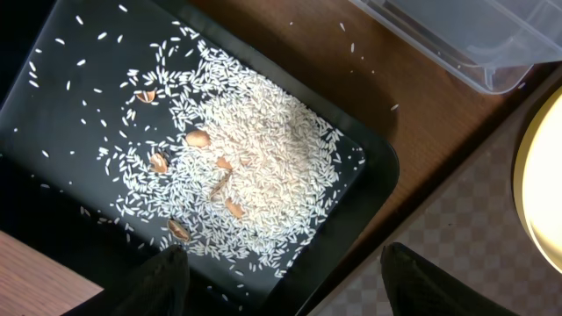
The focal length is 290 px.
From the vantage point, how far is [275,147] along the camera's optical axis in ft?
0.683

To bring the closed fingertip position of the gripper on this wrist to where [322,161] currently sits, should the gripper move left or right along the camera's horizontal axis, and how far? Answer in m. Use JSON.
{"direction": "right", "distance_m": 0.031}

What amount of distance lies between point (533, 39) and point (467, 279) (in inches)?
7.30

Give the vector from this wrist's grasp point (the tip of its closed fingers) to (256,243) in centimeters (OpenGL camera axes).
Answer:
(-2.0, -3.4, -13.1)

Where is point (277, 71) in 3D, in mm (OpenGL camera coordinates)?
(-4, 61, -200)

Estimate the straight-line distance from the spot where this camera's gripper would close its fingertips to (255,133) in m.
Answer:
0.125

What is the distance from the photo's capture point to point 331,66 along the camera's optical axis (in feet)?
0.678

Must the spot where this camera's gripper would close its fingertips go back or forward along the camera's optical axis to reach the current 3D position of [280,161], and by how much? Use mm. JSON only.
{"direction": "forward", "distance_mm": 115}

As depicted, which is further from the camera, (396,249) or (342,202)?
(342,202)

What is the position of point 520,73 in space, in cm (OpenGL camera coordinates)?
(16.8, 6.0, -19.9)

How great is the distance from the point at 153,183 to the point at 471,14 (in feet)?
0.857

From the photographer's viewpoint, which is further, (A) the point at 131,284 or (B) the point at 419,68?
(B) the point at 419,68

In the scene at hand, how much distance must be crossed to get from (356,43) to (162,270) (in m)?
0.189

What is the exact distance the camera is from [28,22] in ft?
0.633

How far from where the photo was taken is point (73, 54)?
20.2 cm

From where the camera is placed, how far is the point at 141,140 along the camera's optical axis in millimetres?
211

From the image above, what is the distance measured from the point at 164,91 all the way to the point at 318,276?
170mm

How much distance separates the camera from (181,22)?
198mm

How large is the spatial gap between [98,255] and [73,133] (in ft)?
0.302

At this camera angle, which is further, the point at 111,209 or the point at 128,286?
the point at 111,209

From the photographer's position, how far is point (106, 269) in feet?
0.652

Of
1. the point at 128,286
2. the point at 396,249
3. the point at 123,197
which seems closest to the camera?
the point at 128,286

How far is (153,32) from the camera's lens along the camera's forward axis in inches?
7.84

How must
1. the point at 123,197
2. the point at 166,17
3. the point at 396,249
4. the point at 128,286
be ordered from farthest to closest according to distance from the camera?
the point at 123,197 → the point at 166,17 → the point at 396,249 → the point at 128,286

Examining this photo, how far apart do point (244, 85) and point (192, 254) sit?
0.454 feet

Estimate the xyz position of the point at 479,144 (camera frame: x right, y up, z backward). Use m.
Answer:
(0.151, 0.011, -0.217)

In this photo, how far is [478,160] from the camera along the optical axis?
0.217 metres
